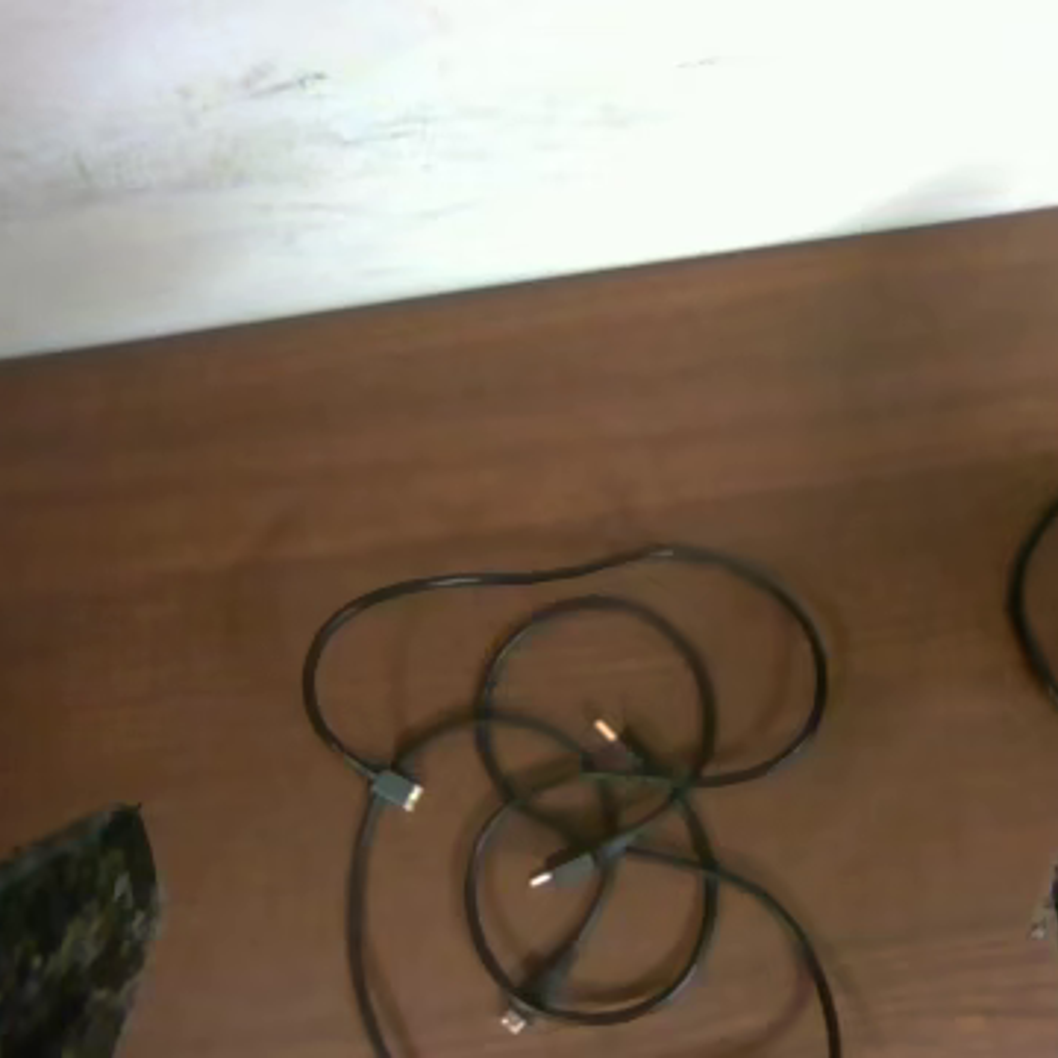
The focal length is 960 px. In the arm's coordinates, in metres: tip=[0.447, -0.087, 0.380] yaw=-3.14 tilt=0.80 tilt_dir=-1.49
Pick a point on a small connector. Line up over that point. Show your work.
Small connector: at (395, 789)
Going straight down, the gripper lands at: (687, 867)
Error right in the image ≈ -0.147 m
Error up in the image ≈ 0.035 m
Image right, in the arm's axes = (cos(yaw), sin(yaw)) = (cos(-3.14), sin(-3.14)) = (-1.000, -0.002)
Image up, in the arm's axes = (-sin(yaw), cos(yaw)) = (0.002, -1.000)
Move = error right × image right + error up × image up = -0.147 × (-1.000, -0.002) + 0.035 × (0.002, -1.000) = (0.147, -0.035) m
Goal = tip + move = (0.447, -0.087) + (0.147, -0.035) = (0.594, -0.122) m
Distance to move = √(0.147² + (-0.035)²) = 0.151 m
Already lined up (within 0.02 m)? 0.151 ≥ 0.02, so no
